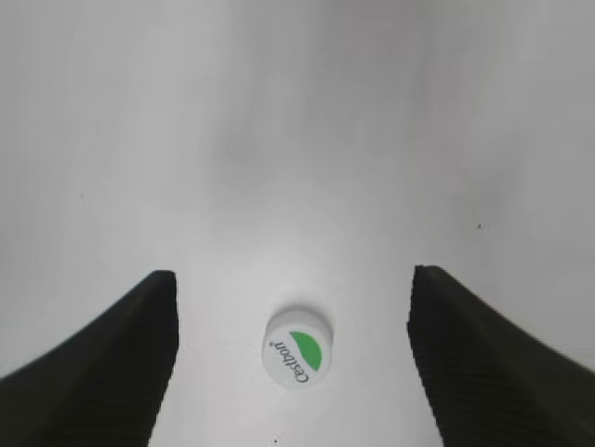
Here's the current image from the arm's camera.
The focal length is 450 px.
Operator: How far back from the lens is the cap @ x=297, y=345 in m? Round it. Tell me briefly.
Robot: Its depth is about 0.20 m.
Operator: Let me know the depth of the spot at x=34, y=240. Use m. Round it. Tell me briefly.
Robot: I'd estimate 0.20 m.
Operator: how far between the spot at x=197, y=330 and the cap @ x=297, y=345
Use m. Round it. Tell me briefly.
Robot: My estimate is 0.05 m.
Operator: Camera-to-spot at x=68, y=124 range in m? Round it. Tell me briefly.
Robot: Depth: 0.19 m.
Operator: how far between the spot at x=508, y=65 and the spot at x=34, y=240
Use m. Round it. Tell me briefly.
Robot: Just about 0.21 m.
